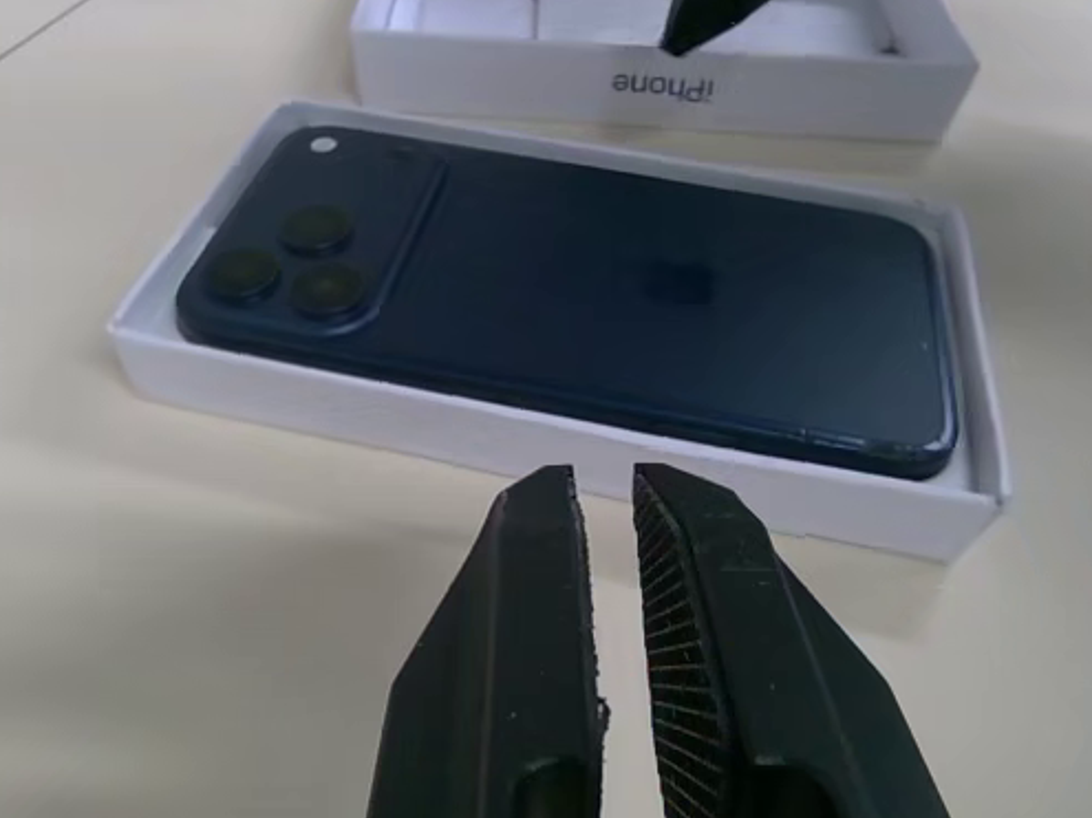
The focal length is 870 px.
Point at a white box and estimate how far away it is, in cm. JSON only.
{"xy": [932, 517], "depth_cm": 16.2}
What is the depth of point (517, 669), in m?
0.06
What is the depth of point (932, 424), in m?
0.17
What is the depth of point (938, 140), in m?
0.27
